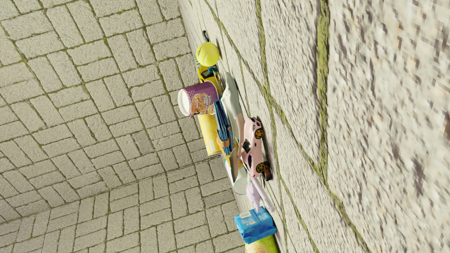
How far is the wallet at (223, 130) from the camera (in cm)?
88.8
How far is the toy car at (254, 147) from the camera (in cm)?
62.6
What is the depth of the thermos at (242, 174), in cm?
117.0
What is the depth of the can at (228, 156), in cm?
105.0
